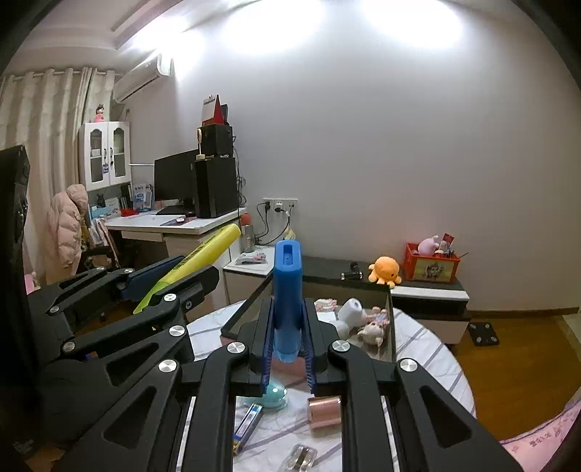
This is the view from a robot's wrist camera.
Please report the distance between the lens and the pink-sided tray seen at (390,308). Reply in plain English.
The camera is separated from the pink-sided tray seen at (390,308) by 38.0 cm.
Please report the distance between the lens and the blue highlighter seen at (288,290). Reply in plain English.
The camera is separated from the blue highlighter seen at (288,290) by 8.9 cm.
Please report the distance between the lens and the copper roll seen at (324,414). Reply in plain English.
The camera is separated from the copper roll seen at (324,414) by 21.0 cm.
